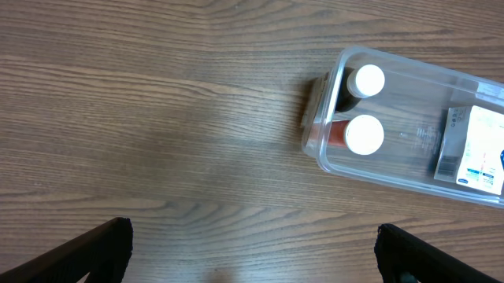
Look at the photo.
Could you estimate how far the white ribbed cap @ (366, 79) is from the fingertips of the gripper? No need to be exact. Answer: 20 cm
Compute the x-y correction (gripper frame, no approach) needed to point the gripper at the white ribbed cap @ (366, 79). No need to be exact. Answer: 11 cm to the right / 2 cm up
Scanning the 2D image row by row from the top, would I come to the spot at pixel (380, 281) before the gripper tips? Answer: no
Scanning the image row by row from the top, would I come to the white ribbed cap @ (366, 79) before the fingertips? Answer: yes
